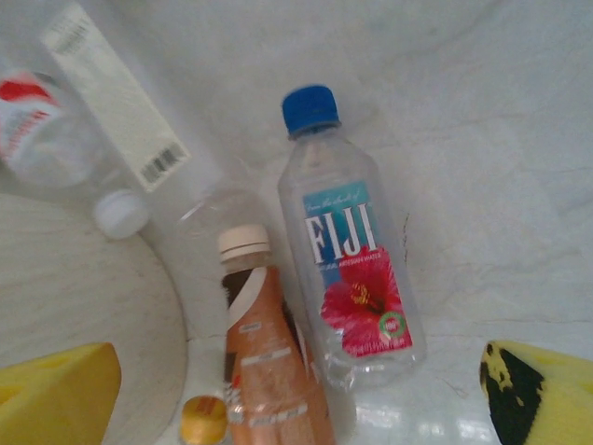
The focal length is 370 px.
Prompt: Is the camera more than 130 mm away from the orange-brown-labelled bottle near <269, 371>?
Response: yes

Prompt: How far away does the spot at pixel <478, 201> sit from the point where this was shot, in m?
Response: 0.215 m

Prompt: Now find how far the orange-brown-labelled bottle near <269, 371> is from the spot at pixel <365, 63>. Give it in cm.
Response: 19.2 cm

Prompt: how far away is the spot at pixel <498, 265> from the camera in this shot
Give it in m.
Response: 0.213 m

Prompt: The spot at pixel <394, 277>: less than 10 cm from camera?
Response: no

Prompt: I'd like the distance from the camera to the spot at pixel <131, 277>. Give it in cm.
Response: 23.4 cm

